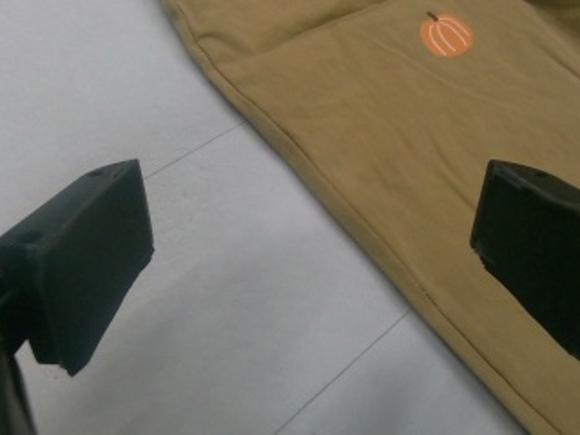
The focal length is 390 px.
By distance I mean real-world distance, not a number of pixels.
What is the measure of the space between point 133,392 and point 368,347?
0.235 ft

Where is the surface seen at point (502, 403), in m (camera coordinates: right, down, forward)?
(0.065, 0.057, 0.120)

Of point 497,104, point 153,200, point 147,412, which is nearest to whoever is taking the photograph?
point 147,412

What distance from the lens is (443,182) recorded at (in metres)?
0.152

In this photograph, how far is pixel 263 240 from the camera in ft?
0.447

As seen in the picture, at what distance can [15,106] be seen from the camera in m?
0.149

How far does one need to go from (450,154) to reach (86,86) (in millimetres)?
149

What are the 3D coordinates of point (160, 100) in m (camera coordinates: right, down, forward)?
(-0.052, -0.047, 0.157)

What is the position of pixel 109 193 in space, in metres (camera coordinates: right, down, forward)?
(-0.036, -0.005, 0.078)

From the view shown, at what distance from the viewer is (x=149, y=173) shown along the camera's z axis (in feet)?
0.469

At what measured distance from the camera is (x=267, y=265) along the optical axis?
133mm

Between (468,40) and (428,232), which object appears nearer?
(428,232)

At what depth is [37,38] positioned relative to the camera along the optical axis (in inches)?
6.47

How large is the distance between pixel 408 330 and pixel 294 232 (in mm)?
50

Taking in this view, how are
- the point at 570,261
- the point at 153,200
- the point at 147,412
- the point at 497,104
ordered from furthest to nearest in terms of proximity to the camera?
the point at 497,104
the point at 153,200
the point at 147,412
the point at 570,261

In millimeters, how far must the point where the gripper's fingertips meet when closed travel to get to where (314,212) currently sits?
35

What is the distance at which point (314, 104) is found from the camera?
0.162 m

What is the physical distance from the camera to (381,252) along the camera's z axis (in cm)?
13.8

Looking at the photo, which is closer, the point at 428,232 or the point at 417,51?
the point at 428,232

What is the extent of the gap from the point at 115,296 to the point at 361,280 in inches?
3.14

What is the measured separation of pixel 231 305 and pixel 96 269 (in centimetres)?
5.7

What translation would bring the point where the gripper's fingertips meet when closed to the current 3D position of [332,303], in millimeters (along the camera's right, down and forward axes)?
(11, 33, 21)

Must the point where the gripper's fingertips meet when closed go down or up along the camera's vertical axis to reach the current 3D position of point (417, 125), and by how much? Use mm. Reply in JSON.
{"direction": "up", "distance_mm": 33}

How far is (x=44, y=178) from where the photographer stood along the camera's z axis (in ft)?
0.452

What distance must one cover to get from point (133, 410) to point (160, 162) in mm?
83

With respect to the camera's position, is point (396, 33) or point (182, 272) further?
point (396, 33)

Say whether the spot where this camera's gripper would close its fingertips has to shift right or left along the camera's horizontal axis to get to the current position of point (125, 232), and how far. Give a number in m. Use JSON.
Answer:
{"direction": "left", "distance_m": 0.039}
